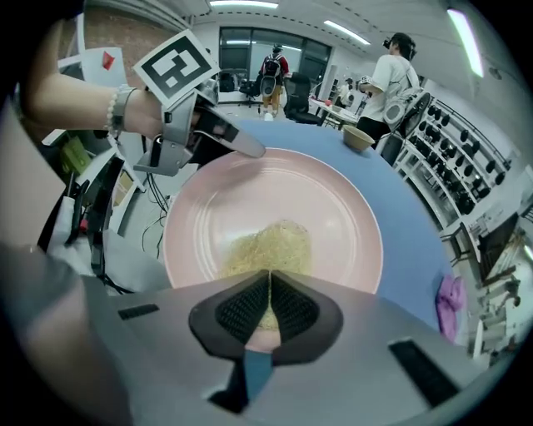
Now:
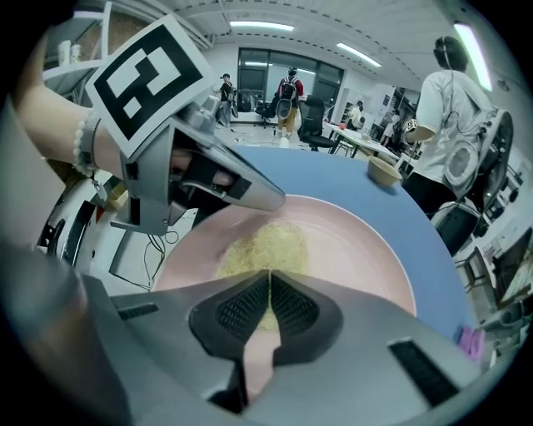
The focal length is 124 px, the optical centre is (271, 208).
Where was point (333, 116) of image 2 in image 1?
[320, 93]
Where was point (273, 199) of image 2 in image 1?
[256, 146]
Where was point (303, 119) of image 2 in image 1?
[289, 96]
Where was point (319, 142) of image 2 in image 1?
[305, 119]
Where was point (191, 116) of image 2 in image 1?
[203, 89]
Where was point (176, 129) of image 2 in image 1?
[198, 94]
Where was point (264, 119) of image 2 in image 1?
[249, 98]
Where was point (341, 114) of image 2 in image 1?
[328, 91]
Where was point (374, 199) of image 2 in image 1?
[347, 158]
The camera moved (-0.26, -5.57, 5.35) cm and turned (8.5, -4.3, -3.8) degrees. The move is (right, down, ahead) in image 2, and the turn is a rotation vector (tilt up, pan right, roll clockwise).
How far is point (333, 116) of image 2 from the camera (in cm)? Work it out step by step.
Same point in image 1: (320, 93)
Lens distortion: too large to triangulate
Estimated depth ~ 328.1 cm
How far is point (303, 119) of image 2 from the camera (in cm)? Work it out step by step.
Same point in image 1: (289, 96)
Lens distortion: too large to triangulate
Estimated depth ~ 162.5 cm
